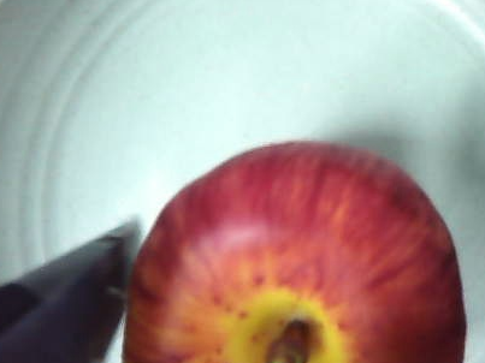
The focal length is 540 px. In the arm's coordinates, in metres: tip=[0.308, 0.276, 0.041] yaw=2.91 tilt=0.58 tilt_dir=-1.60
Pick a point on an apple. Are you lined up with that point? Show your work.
Apple: pixel (301, 262)
Going straight down, the gripper lands at: (319, 233)
Offset right in the image ≈ 0.002 m
Offset up in the image ≈ -0.005 m
Image right, in the arm's axes = (cos(yaw), sin(yaw)) = (cos(2.91), sin(2.91)) = (-0.973, 0.230)
Image up, in the arm's axes = (-sin(yaw), cos(yaw)) = (-0.230, -0.973)
Move = offset right × image right + offset up × image up = 0.002 × (-0.973, 0.230) + (-0.005) × (-0.230, -0.973) = (-0.001, 0.005) m
Target = tip + move = (0.308, 0.276) + (-0.001, 0.005) = (0.307, 0.281) m
Length of the move = √((-0.001)² + 0.005²) = 0.005 m
Lined up (within 0.02 m)? 0.005 < 0.02, so yes
